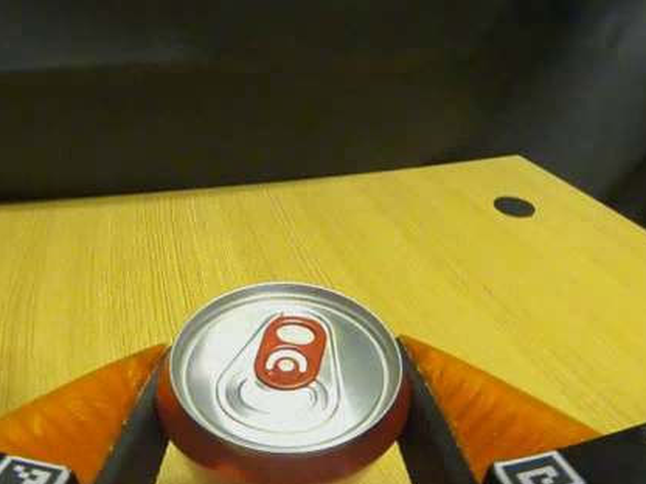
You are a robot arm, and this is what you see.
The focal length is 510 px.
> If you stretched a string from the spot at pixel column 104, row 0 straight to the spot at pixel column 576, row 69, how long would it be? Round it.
61 centimetres
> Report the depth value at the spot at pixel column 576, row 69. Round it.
60 centimetres
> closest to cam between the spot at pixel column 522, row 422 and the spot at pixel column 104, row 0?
The spot at pixel column 522, row 422
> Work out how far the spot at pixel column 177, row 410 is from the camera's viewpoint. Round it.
12 centimetres
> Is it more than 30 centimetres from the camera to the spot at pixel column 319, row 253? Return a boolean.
True
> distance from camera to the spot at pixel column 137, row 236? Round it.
45 centimetres
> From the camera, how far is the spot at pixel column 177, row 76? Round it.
41 centimetres
